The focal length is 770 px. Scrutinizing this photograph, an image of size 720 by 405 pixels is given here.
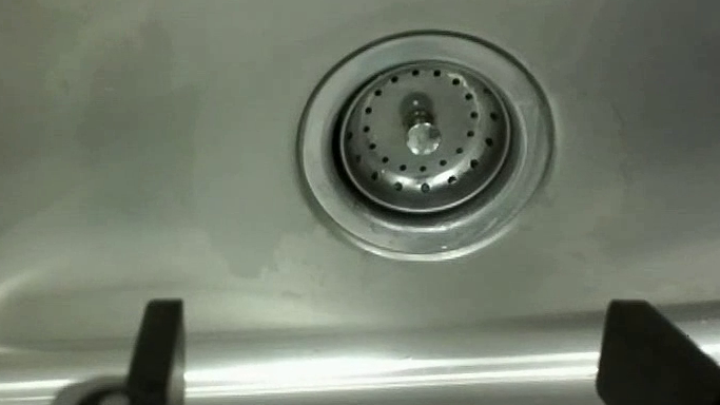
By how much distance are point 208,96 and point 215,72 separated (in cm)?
1.2

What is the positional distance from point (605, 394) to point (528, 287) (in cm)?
24.6

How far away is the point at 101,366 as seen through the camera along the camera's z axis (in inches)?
16.12

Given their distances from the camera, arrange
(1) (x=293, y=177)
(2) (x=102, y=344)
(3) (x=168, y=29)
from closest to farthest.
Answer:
1. (3) (x=168, y=29)
2. (1) (x=293, y=177)
3. (2) (x=102, y=344)

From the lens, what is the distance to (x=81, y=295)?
1.314ft

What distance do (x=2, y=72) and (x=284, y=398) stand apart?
223 mm

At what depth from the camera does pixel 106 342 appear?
410mm

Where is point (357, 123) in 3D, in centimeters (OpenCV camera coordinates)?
(-0.2, -3.6, 36.6)

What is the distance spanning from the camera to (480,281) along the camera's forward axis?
40.7 centimetres

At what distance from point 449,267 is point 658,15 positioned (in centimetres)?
14.6

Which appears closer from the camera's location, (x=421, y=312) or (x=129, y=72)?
(x=129, y=72)

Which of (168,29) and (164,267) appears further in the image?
(164,267)

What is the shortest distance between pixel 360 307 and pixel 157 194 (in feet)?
0.401

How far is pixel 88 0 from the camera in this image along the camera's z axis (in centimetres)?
32.9

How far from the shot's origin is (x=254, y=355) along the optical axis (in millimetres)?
420

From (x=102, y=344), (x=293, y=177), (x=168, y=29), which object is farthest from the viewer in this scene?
(x=102, y=344)

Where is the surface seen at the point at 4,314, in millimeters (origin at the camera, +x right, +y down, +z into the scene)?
(-197, 62, 406)

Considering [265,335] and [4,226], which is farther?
[265,335]

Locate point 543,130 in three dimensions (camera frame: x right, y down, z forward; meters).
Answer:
(0.080, -0.032, 0.364)

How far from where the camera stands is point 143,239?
387 millimetres

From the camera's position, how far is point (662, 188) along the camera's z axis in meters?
0.378

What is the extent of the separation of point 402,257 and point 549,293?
7.8 cm

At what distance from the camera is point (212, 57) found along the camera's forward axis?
0.343 meters
